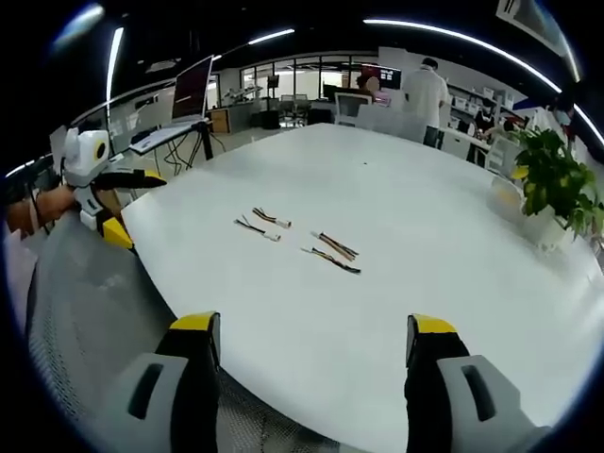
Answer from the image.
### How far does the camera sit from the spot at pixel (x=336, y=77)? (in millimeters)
That's 4496 mm.

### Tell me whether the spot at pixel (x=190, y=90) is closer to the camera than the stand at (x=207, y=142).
yes

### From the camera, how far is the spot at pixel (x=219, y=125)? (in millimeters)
Roughly 4251 mm from the viewpoint.

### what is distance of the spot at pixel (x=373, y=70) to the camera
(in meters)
2.36 m or so.

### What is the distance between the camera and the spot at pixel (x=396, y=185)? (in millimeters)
468 mm or so.

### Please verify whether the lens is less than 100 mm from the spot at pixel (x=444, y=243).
no

